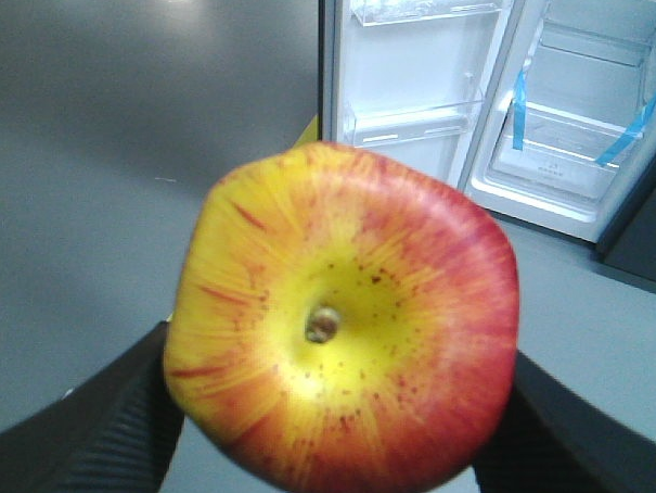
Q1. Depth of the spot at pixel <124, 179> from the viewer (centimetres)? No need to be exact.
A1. about 159 cm

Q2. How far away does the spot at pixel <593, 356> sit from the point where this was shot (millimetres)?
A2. about 1266 mm

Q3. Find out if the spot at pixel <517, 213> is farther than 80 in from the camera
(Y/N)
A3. N

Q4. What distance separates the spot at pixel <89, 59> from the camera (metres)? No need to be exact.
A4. about 1.96 m

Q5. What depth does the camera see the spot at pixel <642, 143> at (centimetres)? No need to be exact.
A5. about 119 cm

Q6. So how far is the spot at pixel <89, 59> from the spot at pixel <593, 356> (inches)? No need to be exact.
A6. about 75 in

